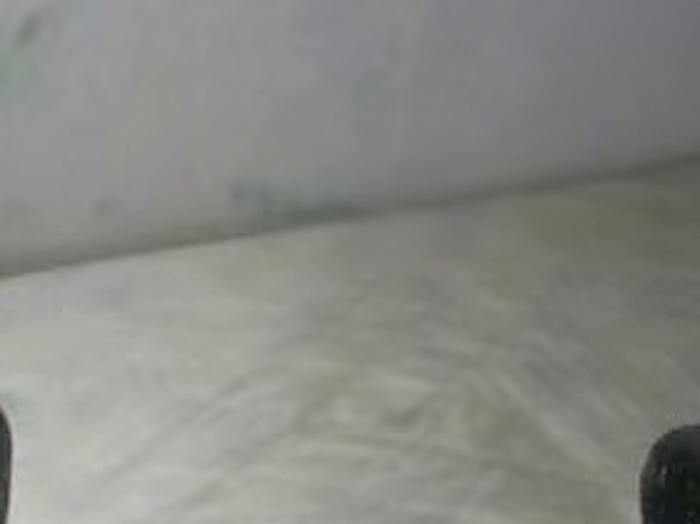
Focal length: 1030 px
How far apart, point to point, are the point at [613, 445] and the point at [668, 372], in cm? 14.0
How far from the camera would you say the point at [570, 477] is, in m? 0.793
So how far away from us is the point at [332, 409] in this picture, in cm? 91.6
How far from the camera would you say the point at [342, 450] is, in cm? 85.1
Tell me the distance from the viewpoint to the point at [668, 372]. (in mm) 946
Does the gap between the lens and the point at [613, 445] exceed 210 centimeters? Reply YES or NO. NO
